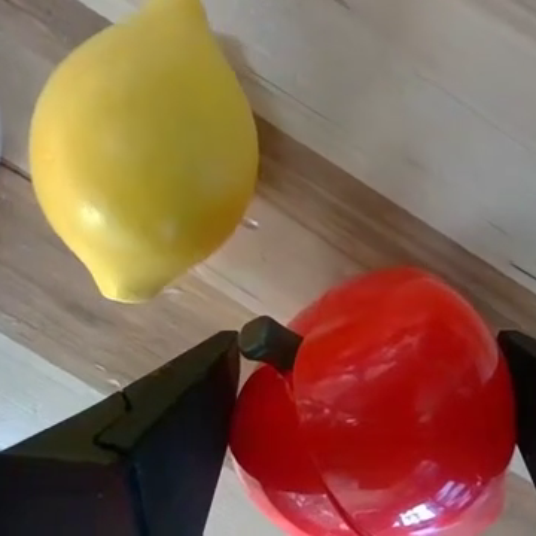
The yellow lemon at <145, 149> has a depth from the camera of 0.082m.
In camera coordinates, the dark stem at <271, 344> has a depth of 0.086m.
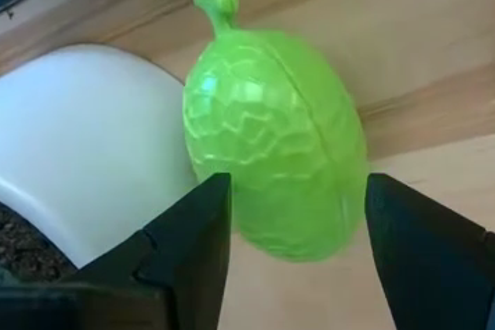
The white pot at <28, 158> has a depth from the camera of 0.108m.
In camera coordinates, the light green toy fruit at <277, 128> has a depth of 0.111m.
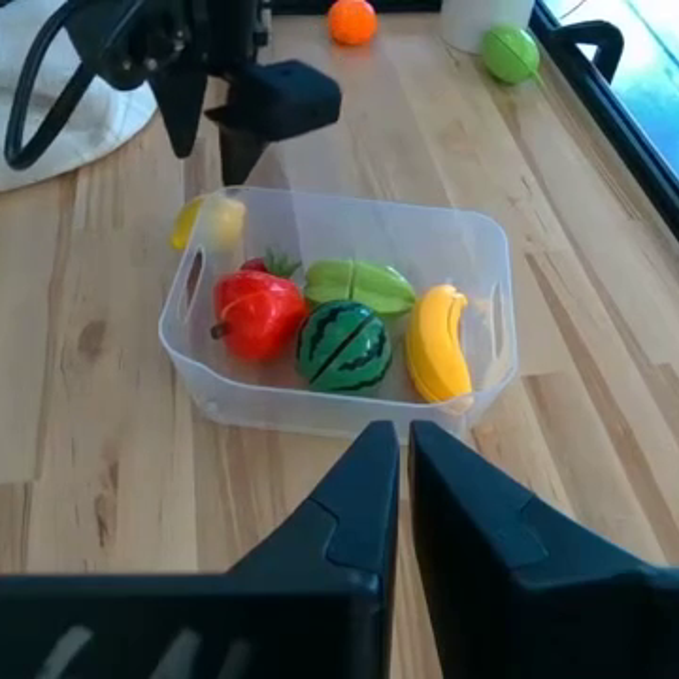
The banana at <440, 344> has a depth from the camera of 0.390m.
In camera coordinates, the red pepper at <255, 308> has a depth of 0.384m.
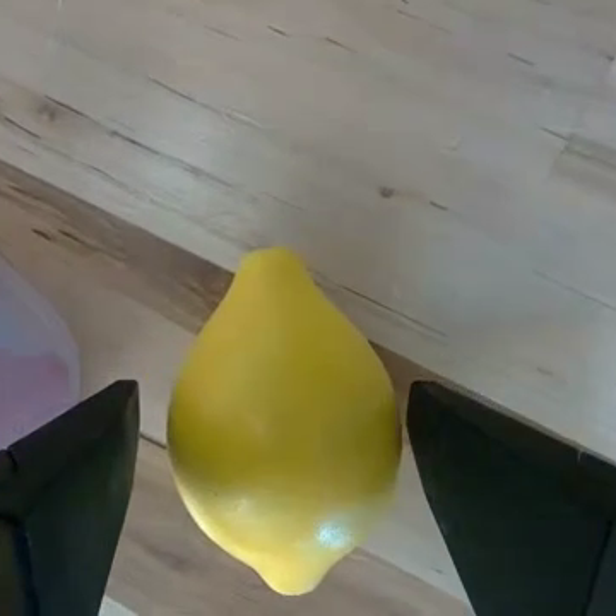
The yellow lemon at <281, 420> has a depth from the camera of 0.091m.
